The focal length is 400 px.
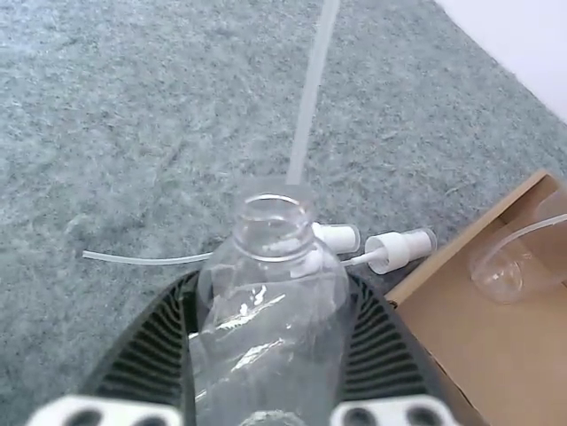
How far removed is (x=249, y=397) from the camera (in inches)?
4.51

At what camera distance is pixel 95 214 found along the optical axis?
0.233 metres

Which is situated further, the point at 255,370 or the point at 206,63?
the point at 206,63

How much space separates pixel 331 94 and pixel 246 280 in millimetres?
263

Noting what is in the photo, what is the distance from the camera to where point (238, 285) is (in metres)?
0.119

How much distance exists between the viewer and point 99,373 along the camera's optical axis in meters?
0.087

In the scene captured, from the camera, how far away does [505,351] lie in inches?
10.56

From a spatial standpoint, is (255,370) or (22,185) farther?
(22,185)

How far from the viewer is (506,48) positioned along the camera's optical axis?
0.441 meters

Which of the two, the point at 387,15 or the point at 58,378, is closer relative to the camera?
the point at 58,378

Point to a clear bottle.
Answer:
(270,294)

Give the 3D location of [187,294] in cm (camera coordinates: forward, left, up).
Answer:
(11.7, 3.1, -2.3)

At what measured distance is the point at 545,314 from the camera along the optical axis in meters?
0.290

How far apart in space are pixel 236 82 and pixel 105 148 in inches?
4.32

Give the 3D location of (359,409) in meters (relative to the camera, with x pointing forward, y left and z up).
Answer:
(0.077, -0.013, -0.037)

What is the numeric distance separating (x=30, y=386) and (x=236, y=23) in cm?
29.7

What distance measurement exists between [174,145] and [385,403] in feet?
0.752

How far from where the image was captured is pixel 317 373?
0.381 ft
